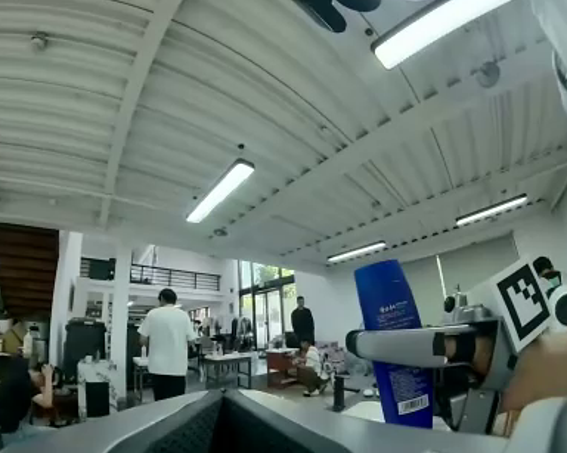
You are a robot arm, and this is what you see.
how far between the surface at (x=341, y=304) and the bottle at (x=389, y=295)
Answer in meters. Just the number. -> 5.69
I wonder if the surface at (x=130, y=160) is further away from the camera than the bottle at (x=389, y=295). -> yes
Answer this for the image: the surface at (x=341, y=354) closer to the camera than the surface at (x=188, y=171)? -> no
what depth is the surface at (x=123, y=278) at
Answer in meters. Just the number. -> 2.58
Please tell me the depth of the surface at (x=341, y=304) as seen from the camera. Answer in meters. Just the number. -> 5.41
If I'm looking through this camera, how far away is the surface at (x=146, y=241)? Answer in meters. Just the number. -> 3.06
